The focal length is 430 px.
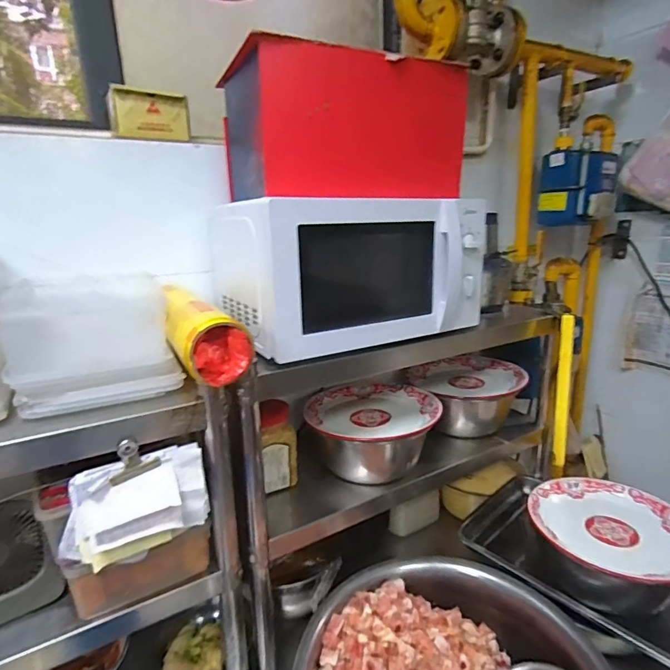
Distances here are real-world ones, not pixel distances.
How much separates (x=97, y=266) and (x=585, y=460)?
1.661 meters

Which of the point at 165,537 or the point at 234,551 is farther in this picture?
the point at 234,551

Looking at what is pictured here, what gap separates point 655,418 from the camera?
1.406 m

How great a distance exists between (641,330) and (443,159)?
1.115 metres

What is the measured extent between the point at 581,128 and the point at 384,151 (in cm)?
83.4

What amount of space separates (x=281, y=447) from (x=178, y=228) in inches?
24.94

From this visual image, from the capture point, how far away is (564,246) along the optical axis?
4.864 feet

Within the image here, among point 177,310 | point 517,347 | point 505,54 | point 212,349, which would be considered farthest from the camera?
point 517,347

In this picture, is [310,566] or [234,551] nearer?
[234,551]

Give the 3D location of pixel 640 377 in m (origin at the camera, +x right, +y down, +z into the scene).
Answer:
(1.024, 0.142, 1.448)

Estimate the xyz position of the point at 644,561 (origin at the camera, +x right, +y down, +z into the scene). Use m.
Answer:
(0.542, 0.397, 0.757)

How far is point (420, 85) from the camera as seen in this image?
728mm

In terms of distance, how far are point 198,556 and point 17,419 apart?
336 mm

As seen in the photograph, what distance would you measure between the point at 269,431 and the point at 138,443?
291 mm

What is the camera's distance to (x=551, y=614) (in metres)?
0.708

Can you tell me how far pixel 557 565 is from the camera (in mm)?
874

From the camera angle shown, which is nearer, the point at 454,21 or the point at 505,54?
the point at 454,21

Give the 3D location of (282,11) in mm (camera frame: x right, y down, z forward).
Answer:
(-115, -712, 952)

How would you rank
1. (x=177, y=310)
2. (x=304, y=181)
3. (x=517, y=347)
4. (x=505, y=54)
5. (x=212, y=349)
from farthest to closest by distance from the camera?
(x=517, y=347) → (x=505, y=54) → (x=304, y=181) → (x=177, y=310) → (x=212, y=349)

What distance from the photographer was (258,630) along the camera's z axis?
750 millimetres

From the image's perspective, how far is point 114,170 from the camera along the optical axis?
38.08 inches

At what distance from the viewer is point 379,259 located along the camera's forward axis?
72.4cm

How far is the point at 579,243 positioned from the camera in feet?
4.906
